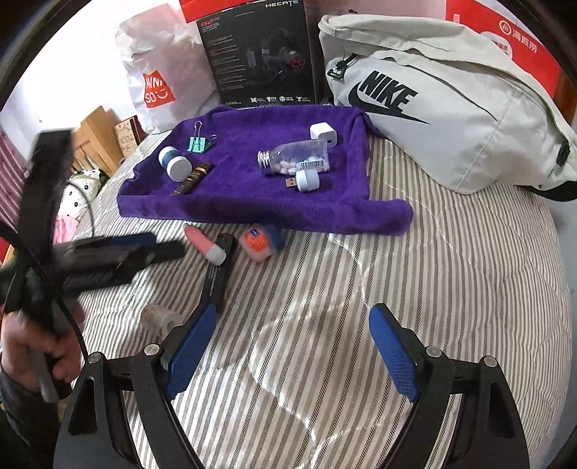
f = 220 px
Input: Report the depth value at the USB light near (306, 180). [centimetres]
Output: 22.4
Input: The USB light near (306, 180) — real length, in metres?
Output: 0.037
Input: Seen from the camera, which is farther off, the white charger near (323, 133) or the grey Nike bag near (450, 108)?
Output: white charger
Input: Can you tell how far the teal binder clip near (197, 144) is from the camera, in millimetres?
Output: 315
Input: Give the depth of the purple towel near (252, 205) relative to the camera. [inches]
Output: 7.8
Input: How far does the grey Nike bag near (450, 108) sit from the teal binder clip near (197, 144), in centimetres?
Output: 36.1
